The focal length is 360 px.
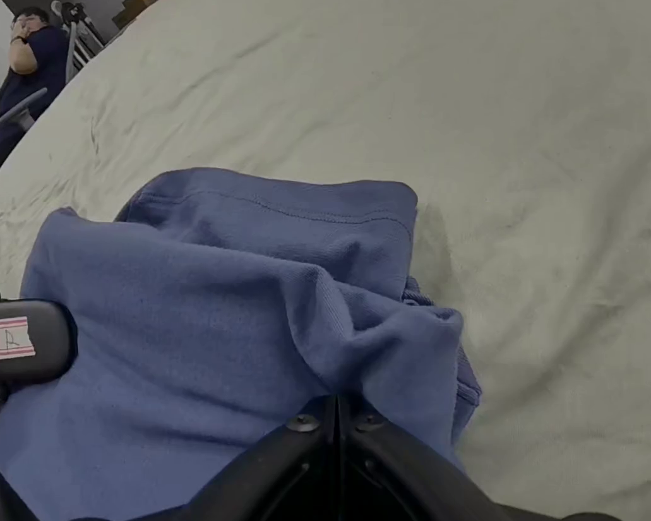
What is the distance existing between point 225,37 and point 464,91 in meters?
0.284

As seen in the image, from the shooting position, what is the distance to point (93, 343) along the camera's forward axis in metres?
0.199

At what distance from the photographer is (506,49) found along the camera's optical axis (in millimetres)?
148

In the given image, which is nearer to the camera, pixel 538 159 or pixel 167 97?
pixel 538 159

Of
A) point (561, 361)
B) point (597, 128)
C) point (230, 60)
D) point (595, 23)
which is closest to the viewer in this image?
point (561, 361)

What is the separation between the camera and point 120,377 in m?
0.185

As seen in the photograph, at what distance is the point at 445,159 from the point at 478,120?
0.026 metres

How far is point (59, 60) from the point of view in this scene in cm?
114.0

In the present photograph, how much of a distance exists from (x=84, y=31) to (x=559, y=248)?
554.5cm

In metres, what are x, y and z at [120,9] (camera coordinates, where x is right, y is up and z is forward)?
(-3.359, 3.949, 4.218)

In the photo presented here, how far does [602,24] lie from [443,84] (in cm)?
10.9

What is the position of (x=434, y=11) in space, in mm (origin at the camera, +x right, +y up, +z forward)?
(70, 163, 191)

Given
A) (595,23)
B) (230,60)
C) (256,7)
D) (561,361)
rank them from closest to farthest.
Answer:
(561,361) → (595,23) → (230,60) → (256,7)

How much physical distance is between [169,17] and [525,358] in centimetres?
79.9

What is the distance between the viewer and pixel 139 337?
0.186 meters

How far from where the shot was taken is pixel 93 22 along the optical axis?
447.3 cm

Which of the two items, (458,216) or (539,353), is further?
(458,216)

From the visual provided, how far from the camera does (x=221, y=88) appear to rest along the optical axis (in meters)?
0.248

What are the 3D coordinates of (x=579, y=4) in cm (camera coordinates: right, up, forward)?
(15.5, 15.7, 14.4)

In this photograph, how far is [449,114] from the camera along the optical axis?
14.2 centimetres

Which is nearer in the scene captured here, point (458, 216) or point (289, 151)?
point (458, 216)

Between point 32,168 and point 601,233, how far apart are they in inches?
26.39

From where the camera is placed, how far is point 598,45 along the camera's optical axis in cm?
12.5
